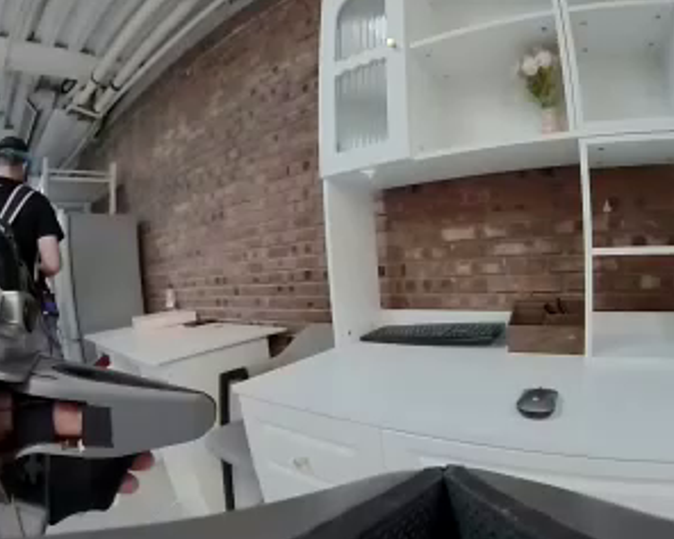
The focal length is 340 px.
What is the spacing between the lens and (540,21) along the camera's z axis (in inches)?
25.58

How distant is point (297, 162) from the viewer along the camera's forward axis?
1.577 meters

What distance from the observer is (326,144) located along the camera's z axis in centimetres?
102.4

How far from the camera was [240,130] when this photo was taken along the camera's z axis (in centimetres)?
185.7

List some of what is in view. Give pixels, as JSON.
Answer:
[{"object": "backpack", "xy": [3, 233]}]

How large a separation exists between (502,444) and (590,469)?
12.6cm

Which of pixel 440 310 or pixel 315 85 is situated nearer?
pixel 440 310

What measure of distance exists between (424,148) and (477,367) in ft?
1.969

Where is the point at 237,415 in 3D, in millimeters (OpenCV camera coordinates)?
(-433, 590, 1400)

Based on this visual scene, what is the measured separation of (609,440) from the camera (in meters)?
0.318

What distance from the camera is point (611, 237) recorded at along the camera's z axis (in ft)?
2.575

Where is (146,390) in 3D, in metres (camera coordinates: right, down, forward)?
(-0.100, 0.059, 0.172)

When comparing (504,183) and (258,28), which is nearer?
(504,183)

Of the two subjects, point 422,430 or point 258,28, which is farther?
point 258,28

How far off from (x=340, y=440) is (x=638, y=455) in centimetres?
48.2

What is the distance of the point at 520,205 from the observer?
0.962 m

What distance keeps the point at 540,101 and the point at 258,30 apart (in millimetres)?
1670

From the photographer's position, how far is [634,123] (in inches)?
20.35
